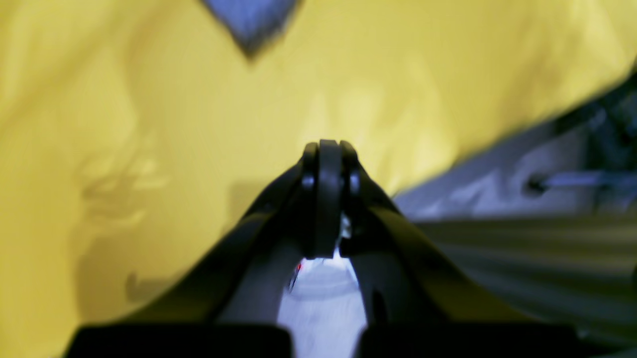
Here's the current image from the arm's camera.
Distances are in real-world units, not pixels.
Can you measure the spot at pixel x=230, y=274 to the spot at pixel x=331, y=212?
roughly 5 cm

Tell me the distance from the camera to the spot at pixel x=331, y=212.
roughly 10 cm

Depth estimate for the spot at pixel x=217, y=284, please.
roughly 6 cm

